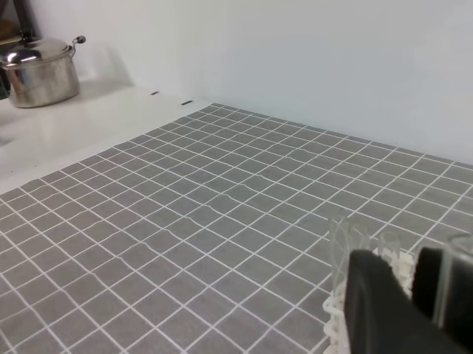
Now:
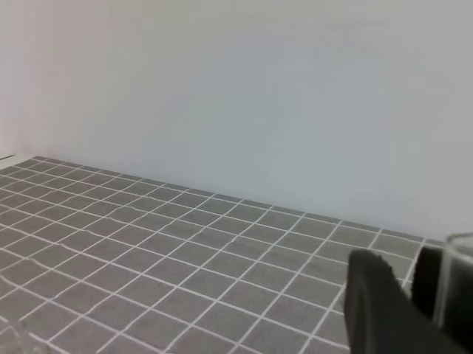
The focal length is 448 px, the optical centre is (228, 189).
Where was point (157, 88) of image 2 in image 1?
[328, 52]
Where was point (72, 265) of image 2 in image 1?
[273, 191]
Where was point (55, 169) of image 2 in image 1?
[233, 115]
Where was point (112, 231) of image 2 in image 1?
[294, 168]
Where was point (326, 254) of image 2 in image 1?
[472, 195]
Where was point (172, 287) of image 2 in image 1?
[351, 212]
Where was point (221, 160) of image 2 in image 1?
[379, 114]
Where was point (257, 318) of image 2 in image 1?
[419, 237]
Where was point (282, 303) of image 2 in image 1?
[438, 228]
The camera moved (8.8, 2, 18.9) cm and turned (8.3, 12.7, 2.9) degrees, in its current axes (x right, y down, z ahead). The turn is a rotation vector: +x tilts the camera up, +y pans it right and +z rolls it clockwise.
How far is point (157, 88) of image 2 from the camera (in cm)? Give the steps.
Same point in image 1: (328, 52)
Lens distortion: small
With the camera's turn undone = (328, 52) rotated by (-8.3, -12.7, -2.9) degrees = (220, 121)
Shift in x = 220 - 157 = 63 px
Pixels from centre = 220 - 228 = -8 px
Depth = (focal length · move right - pixels from centre · move ahead) / shift = (448 · 8.8 - (-8) · 18.9) / 63 = (3942.4 - (-151.2)) / 63 = 4093.6 / 63 = 65.0 cm
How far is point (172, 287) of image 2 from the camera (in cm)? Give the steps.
Same point in image 1: (351, 212)
Lens distortion: small
With the camera's turn undone = (351, 212) rotated by (-8.3, -12.7, -2.9) degrees = (252, 273)
Shift in x = 252 - 172 = 80 px
Pixels from centre = 252 - 228 = 24 px
Depth = (focal length · move right - pixels from centre · move ahead) / shift = (448 · 8.8 - 24 · 18.9) / 80 = (3942.4 - 453.6) / 80 = 3488.8 / 80 = 43.6 cm
